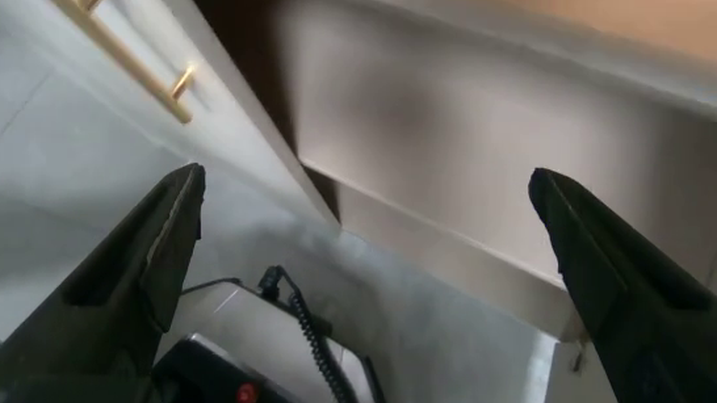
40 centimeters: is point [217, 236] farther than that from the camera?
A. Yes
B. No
A.
